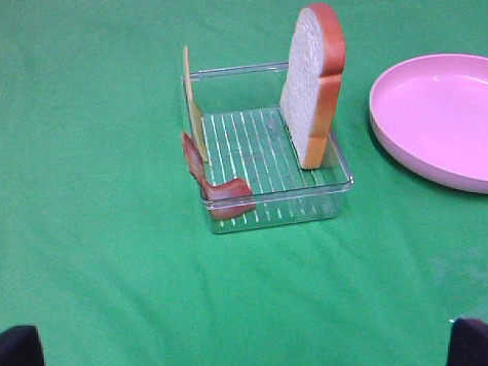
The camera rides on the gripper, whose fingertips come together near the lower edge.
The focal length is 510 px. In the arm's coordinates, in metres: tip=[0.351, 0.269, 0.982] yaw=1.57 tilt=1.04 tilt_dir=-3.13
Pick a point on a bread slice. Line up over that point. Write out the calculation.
Bread slice: at (316, 53)
Going straight down, the gripper lands: below the picture
Offset right in the picture ≈ 0.063 m
Offset up in the picture ≈ 0.341 m
Picture right, in the arm's axes = (cos(yaw), sin(yaw)) = (cos(1.57), sin(1.57)) = (0.001, 1.000)
Picture up, in the arm's axes = (-sin(yaw), cos(yaw)) = (-1.000, 0.001)
Move = offset right × picture right + offset up × picture up = 0.063 × (0.001, 1.000) + 0.341 × (-1.000, 0.001) = (-0.341, 0.063) m
New position = tip + move = (0.351, 0.269) + (-0.341, 0.063) = (0.010, 0.332) m
Length of the move = √((-0.341)² + 0.063²) = 0.347 m
Already lined up (within 0.02 m)? 0.347 ≥ 0.02, so no
